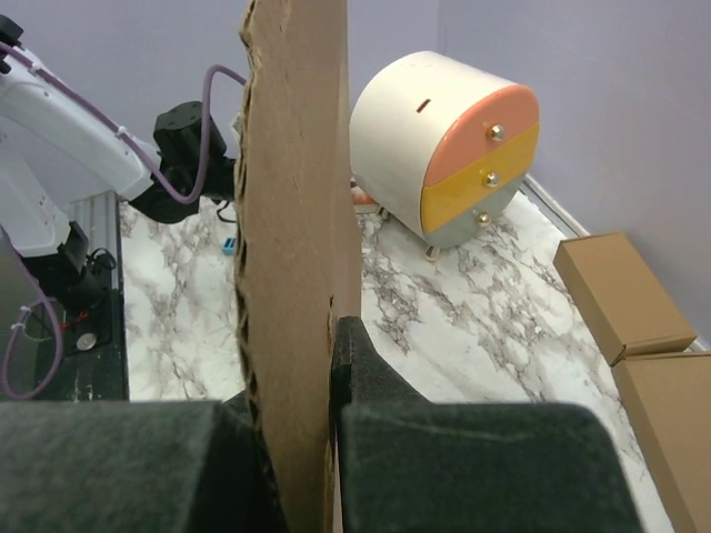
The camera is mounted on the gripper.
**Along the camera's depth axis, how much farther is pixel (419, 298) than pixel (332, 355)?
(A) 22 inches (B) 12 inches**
A

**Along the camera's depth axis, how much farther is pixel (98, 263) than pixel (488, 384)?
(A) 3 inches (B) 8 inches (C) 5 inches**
B

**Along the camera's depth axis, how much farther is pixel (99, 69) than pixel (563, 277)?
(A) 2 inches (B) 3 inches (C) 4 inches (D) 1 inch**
C

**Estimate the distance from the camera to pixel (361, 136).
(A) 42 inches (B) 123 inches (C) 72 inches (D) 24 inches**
D

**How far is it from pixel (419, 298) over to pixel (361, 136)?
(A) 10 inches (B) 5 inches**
A

